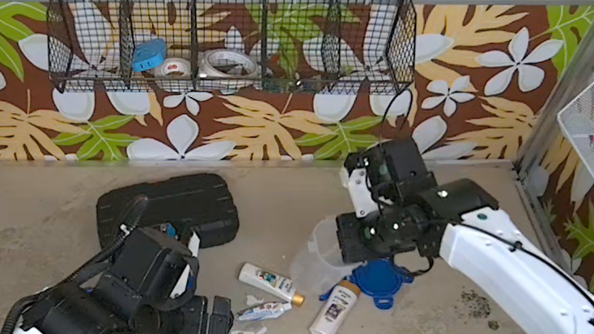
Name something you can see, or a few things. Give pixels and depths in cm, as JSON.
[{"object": "white tape roll in basket", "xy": [224, 59], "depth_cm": 100.3}, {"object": "black wire basket back", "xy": [307, 27], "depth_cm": 99.0}, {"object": "blue tape roll in basket", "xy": [149, 54], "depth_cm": 97.5}]
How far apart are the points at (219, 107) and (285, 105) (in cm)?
12.9
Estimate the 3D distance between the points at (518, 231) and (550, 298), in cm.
8.7
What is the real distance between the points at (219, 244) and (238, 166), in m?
0.214
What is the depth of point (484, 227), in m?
0.587
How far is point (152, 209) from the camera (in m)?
1.090
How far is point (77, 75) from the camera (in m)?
1.111
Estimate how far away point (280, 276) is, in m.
1.027
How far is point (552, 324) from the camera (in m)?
0.504
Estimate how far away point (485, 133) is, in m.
1.214
